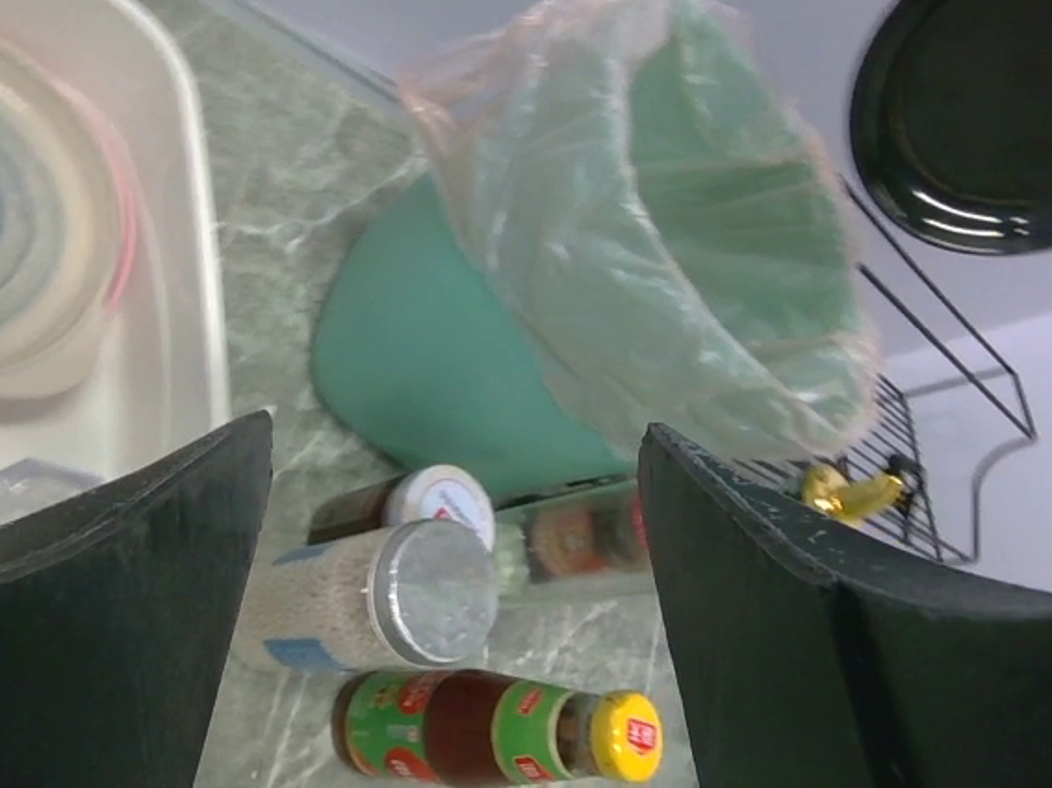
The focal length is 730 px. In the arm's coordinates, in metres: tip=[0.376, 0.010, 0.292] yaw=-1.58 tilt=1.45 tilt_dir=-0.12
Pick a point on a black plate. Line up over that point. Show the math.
Black plate: at (963, 102)
Spot straight below the gripper: (82, 597)
Gap right in the image: about 0.232 m
Gap up in the image: about 0.208 m
Image right, in the arm's axes = (cos(yaw), sin(yaw)) = (cos(-1.58), sin(-1.58)) = (-0.009, -1.000)
Image up, in the arm's axes = (-sin(yaw), cos(yaw)) = (1.000, -0.009)
Move = gap right * image right + gap up * image up = 0.232 * (-0.009, -1.000) + 0.208 * (1.000, -0.009) = (0.206, -0.234) m
Target = tip + move = (0.376, 0.010) + (0.206, -0.234) = (0.582, -0.224) m
Distance to move = sqrt(0.206^2 + (-0.234)^2) = 0.312 m
Lined up before moving (within 0.02 m)? 0.312 >= 0.02, so no
